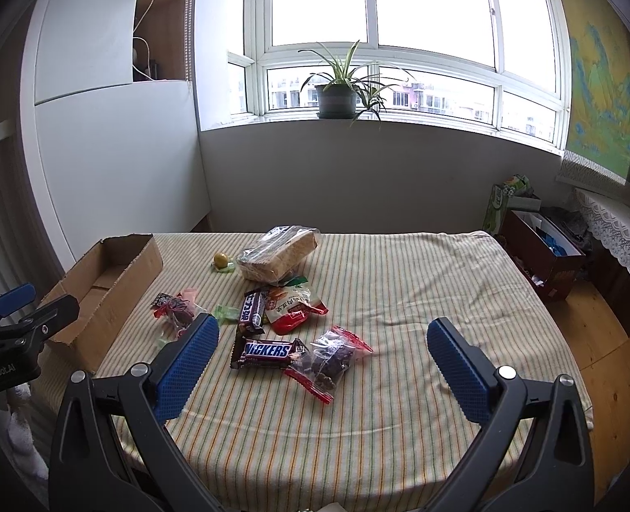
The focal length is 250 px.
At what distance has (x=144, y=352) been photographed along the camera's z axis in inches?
9.81

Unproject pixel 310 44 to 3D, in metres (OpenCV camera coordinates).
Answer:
(-0.037, -1.246, 1.101)

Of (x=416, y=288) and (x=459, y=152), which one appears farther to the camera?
(x=459, y=152)

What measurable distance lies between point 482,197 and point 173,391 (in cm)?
104.2

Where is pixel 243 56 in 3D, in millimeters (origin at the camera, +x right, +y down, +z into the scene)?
(-387, -1045, 980)

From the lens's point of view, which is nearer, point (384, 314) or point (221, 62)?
point (384, 314)

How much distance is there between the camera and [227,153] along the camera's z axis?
0.806m

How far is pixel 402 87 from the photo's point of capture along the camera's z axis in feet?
3.982

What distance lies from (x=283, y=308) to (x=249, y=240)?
20.3 cm

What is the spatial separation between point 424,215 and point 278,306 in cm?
74.7

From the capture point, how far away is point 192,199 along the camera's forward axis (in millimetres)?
796

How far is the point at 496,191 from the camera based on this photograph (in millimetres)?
737

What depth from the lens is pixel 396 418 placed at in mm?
190

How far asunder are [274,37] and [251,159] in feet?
3.378

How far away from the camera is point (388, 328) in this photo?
0.939 feet

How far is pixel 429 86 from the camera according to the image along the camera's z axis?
1.184 metres

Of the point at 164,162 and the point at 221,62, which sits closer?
the point at 164,162

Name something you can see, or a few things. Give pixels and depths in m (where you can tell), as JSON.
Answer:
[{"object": "wrapped bread loaf", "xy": [278, 253], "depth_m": 0.337}, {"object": "striped cloth", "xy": [401, 281], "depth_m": 0.353}, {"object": "potted plant", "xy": [337, 95], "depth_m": 0.676}, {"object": "red-brown crate", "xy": [540, 253]}, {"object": "yellow candy", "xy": [221, 259], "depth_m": 0.398}, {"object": "red packet", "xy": [290, 308], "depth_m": 0.307}]
